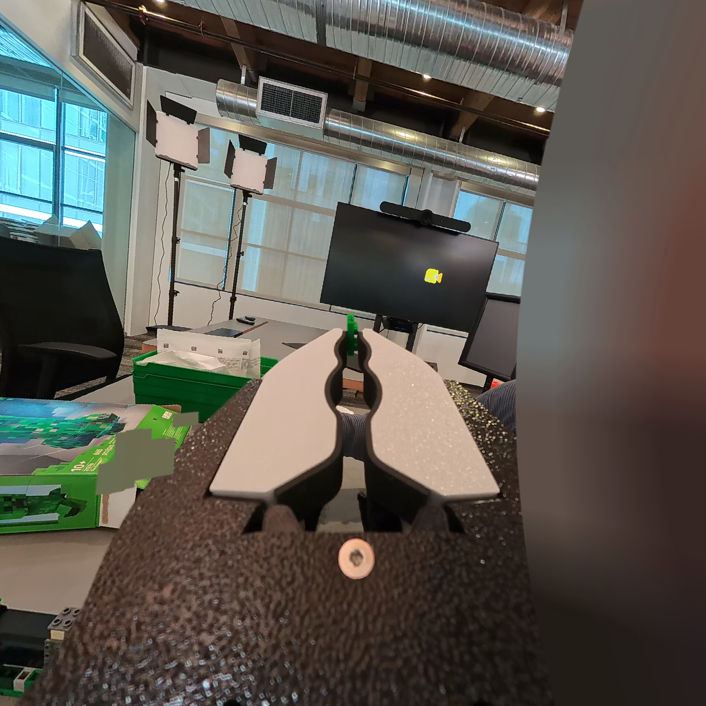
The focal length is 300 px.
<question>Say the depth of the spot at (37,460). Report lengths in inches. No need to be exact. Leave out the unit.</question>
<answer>14</answer>
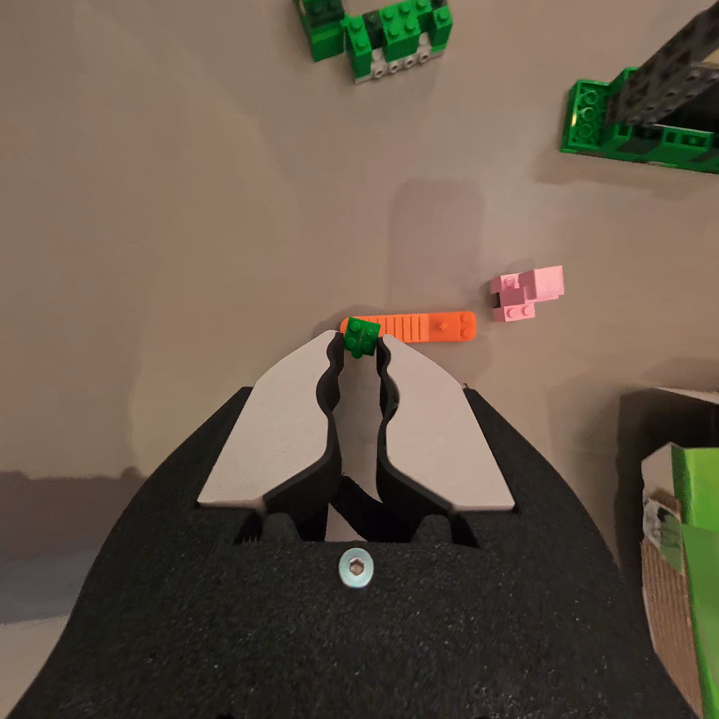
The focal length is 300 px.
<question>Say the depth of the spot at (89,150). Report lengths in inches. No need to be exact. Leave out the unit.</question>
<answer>6</answer>
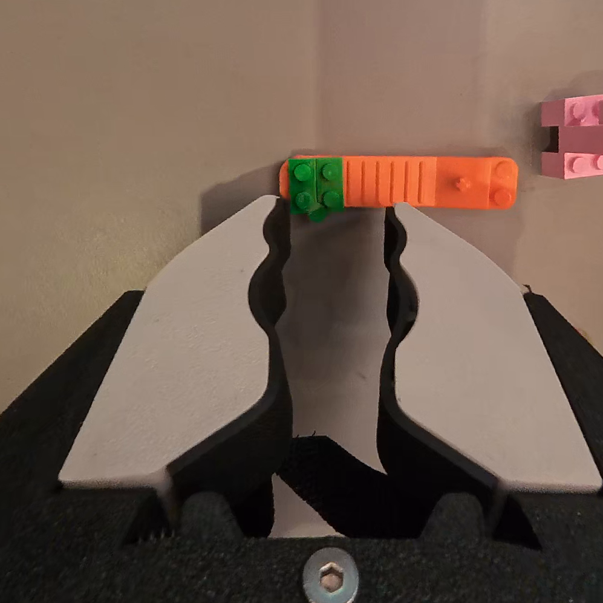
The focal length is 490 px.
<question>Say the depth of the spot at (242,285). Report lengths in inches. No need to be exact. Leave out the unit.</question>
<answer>4</answer>
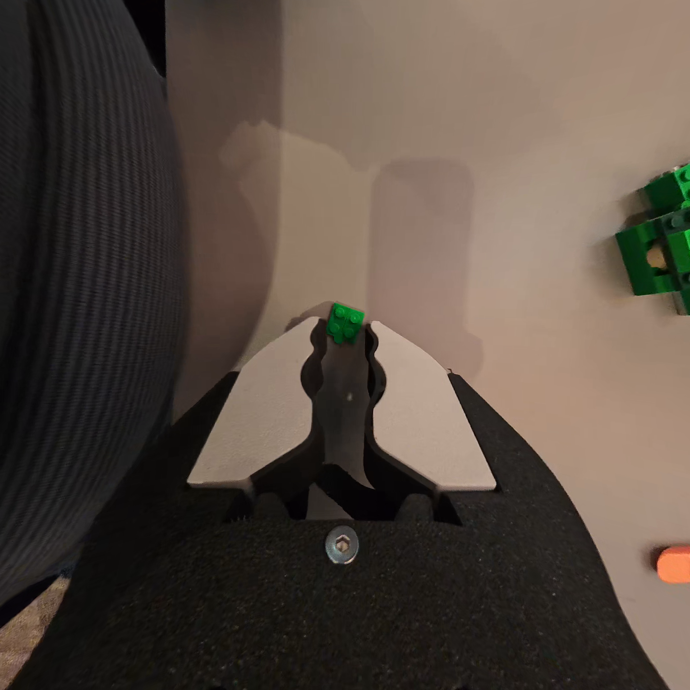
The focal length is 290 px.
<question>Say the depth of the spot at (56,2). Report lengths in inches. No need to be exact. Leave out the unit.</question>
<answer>4</answer>
